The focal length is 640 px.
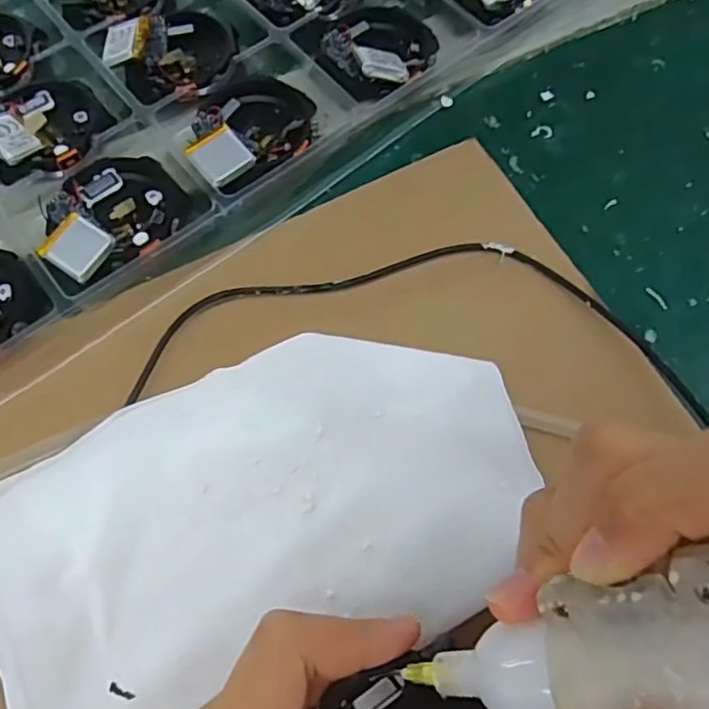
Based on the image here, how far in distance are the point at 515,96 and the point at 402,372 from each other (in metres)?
0.153

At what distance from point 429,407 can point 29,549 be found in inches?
5.60

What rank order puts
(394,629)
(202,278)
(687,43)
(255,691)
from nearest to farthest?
(255,691), (394,629), (202,278), (687,43)

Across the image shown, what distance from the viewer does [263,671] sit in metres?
0.152

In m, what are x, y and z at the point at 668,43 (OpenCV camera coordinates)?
(0.149, -0.148, 0.315)

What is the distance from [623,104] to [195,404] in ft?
0.772

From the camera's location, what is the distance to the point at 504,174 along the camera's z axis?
282mm

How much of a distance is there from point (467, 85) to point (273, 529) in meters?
0.214

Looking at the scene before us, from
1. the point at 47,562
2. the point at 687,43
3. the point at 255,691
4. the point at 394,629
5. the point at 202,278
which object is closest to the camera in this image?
the point at 255,691

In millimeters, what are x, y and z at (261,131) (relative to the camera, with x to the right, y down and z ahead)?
(-41, -98, 277)

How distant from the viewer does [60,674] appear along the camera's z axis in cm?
19.2

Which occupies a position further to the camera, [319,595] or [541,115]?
[541,115]

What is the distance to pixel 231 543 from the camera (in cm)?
21.3

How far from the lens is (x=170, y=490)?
0.706 feet

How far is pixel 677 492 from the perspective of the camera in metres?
0.122

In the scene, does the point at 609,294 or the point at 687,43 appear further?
the point at 687,43

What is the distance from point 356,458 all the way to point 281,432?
0.092ft

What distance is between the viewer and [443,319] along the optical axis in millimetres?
250

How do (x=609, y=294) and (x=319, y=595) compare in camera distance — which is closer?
(x=319, y=595)

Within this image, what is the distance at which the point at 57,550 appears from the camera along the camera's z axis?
7.99 inches

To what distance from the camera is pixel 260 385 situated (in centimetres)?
22.8

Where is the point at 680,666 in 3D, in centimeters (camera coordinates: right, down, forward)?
(5.8, 5.6, 11.9)

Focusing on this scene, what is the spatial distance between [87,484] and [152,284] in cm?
8.4
